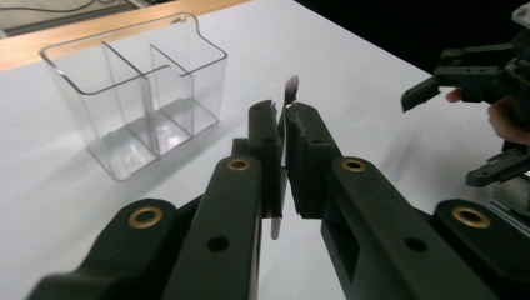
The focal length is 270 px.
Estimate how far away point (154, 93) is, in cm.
20.6
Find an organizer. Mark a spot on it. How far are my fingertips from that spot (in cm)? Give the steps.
Where the fingertips would meet: at (277, 138), depth ≈ 10.8 cm
Organizer: at (139, 74), depth ≈ 19.3 cm
Forward = object depth − fingertip depth = 19.3 − 10.8 = 8.5 cm
Right of the fingertips ≈ -9.4 cm
Down from the fingertips ≈ -4.9 cm
Total distance = √(forward² + right² + down²) = √(8.5² + (-9.4)² + (-4.9)²) = 13.6 cm
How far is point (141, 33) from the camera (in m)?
0.233
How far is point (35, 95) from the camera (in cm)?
28.5
